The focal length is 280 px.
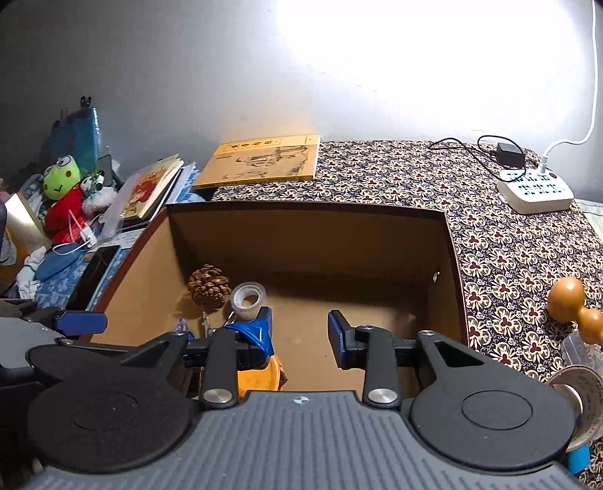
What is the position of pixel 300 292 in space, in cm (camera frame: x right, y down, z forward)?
(-0.1, 5.4, 32.2)

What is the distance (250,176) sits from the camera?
51.0cm

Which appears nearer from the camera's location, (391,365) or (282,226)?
(391,365)

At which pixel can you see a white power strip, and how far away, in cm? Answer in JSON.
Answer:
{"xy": [534, 190], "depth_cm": 34.9}

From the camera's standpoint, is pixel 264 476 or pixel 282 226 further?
pixel 282 226

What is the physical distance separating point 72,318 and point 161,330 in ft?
0.569

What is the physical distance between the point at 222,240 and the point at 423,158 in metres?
0.421

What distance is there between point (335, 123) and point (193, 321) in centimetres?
48.9

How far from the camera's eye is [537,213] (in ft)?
1.161

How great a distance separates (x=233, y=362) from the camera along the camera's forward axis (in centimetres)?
7.2

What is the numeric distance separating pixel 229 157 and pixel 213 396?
1.919ft

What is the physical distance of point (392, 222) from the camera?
259 millimetres

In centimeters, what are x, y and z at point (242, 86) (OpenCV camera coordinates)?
(-13.0, -34.5, 52.9)

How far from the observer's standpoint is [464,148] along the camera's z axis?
52.0 cm

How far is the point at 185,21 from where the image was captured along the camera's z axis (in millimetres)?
416

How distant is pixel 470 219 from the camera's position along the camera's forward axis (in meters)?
0.369

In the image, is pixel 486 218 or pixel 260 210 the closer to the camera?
pixel 260 210

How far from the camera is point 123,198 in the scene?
529mm
